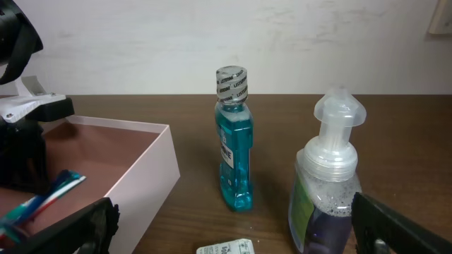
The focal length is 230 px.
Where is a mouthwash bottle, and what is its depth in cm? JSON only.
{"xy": [233, 113], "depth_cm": 23.1}
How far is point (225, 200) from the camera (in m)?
0.308
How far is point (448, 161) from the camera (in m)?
0.351
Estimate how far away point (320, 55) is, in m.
0.550
